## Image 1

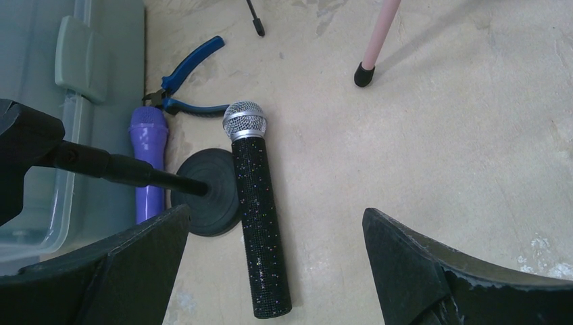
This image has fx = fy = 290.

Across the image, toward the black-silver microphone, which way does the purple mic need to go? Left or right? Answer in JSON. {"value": "right"}
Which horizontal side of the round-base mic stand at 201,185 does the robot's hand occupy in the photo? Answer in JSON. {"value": "right"}
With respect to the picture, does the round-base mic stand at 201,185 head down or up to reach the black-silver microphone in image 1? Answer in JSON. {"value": "up"}
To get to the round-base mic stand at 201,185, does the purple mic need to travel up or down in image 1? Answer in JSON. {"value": "down"}
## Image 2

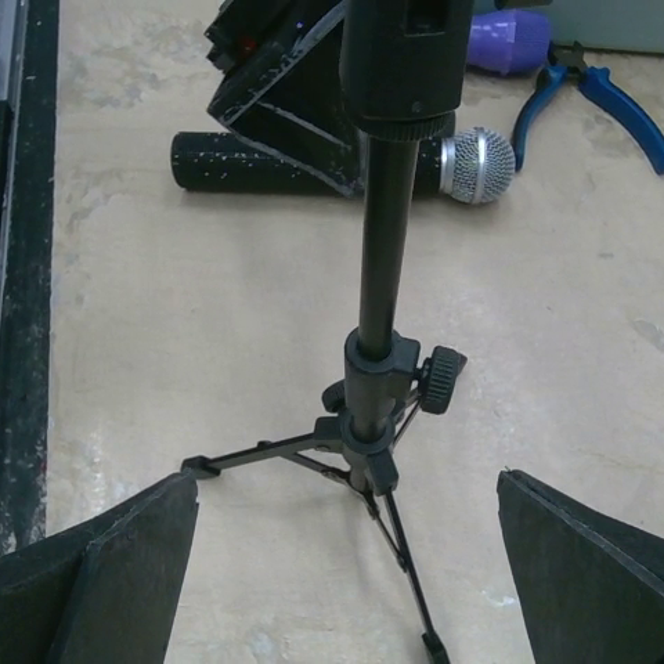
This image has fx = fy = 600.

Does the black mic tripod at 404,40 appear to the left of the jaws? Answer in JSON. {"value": false}
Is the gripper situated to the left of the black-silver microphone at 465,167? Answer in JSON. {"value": true}
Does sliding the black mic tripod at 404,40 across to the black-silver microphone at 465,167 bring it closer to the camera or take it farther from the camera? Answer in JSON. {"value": "farther"}
